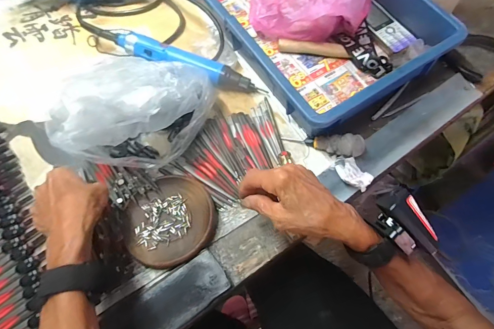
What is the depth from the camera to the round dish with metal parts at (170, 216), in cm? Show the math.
Edges: (122, 221), (217, 220)
True span parallel to the image plane ≈ 12.0 cm
Apparent span = √((217 - 122)² + (221 - 220)²) = 95 px
Focal length ≈ 320 px
Depth = focal length · true span / apparent span = 320 · 12.0 / 95 = 40.4 cm
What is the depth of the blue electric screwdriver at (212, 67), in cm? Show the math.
Edges: (115, 36), (268, 92)
True span parallel to the image plane ≈ 24.9 cm
Apparent span = √((268 - 115)² + (92 - 36)²) = 163 px
Depth = focal length · true span / apparent span = 320 · 24.9 / 163 = 48.9 cm
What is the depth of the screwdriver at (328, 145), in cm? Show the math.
Edges: (282, 140), (365, 144)
True span parallel to the image plane ≈ 11.9 cm
Apparent span = √((365 - 282)² + (144 - 140)²) = 83 px
Depth = focal length · true span / apparent span = 320 · 11.9 / 83 = 45.9 cm
